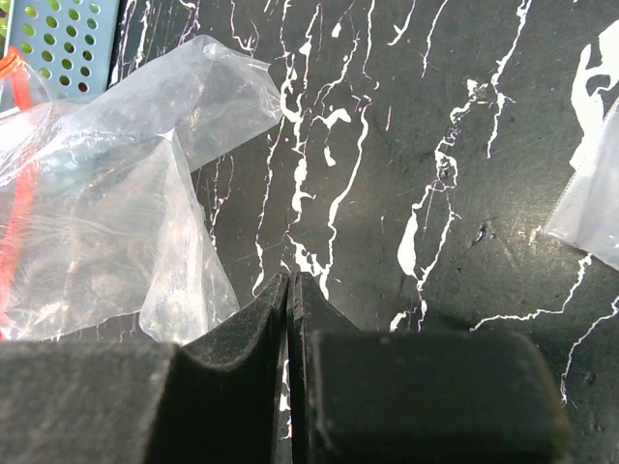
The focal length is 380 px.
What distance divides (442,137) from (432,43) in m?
0.04

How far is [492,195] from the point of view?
5.73 inches

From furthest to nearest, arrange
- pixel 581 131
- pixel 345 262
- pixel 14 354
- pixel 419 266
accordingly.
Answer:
1. pixel 345 262
2. pixel 419 266
3. pixel 581 131
4. pixel 14 354

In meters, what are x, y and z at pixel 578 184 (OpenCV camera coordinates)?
(0.092, -0.018, 0.128)

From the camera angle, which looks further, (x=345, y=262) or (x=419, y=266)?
(x=345, y=262)

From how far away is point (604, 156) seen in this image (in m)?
0.12

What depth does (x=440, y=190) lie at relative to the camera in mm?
158

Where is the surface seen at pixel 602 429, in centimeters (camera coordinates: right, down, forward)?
(9.3, 6.2, 12.0)

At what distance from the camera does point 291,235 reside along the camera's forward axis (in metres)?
0.21

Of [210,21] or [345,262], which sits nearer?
[345,262]

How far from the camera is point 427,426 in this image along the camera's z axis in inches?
1.25

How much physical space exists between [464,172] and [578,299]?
61 mm

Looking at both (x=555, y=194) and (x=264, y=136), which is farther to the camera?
(x=264, y=136)

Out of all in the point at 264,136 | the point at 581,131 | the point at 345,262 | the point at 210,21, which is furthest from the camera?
the point at 210,21

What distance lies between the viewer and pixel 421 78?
0.17 meters

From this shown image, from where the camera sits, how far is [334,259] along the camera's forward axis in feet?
0.62

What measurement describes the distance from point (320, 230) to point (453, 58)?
0.10 m

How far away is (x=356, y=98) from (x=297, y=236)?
77 mm

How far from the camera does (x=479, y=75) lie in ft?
0.50

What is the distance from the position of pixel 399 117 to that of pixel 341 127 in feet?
0.10

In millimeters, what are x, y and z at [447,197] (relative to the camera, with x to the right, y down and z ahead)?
(57, -16, 156)

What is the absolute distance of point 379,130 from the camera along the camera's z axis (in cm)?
17.9

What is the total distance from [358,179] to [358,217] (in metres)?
0.02
